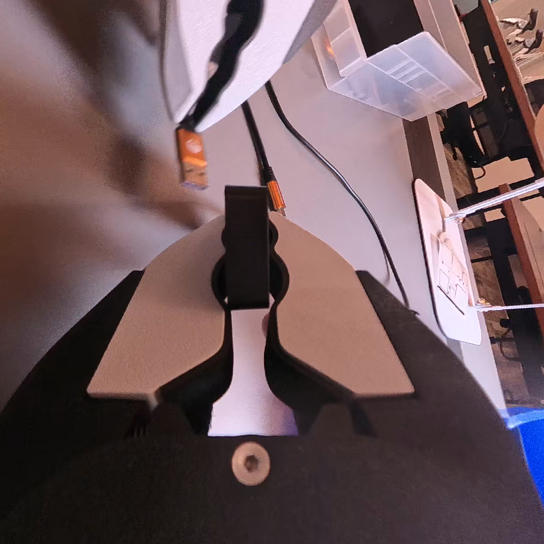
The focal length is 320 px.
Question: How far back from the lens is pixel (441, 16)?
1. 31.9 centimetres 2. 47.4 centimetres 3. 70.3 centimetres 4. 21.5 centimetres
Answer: 2.

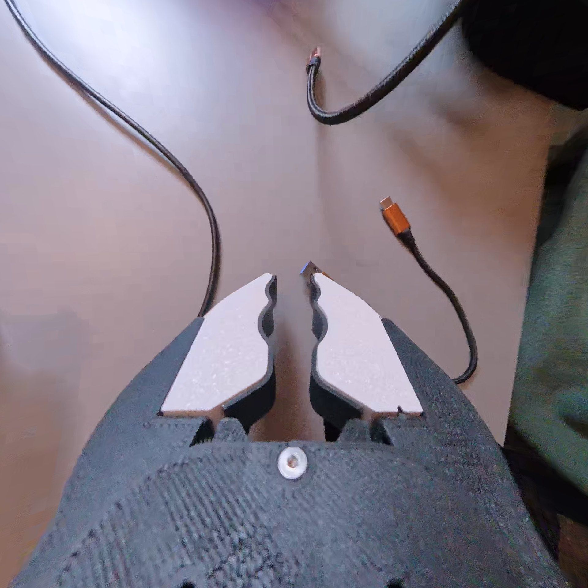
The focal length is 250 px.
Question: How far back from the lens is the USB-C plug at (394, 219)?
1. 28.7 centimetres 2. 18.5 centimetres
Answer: 2.

